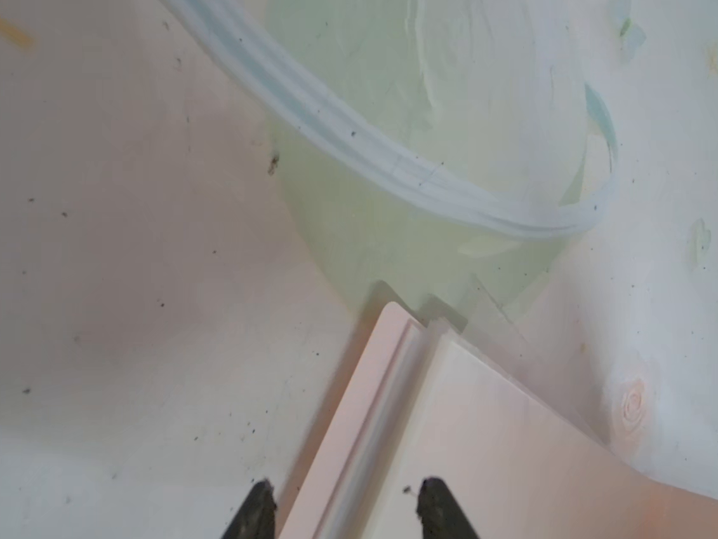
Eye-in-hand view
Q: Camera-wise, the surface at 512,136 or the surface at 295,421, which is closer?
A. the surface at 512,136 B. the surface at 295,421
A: B
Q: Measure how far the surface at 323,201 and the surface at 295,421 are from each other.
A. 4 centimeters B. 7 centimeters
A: B
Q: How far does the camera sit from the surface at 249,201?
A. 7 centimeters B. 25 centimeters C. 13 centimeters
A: C
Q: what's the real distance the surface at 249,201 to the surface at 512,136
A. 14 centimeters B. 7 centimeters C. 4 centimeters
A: A
